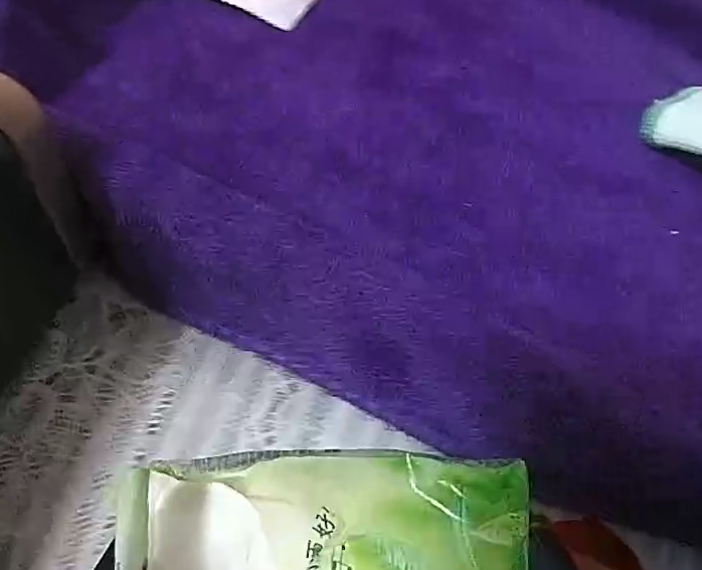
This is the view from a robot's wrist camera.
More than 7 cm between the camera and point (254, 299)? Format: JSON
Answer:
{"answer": true}
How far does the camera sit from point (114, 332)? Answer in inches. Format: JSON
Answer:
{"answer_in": 5.6}
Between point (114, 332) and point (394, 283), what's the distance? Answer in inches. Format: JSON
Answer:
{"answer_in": 2.9}
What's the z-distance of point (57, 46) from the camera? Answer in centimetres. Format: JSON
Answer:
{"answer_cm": 17.8}
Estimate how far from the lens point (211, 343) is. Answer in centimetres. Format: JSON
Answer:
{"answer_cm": 14.1}
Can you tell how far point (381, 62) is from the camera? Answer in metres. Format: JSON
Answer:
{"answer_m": 0.197}
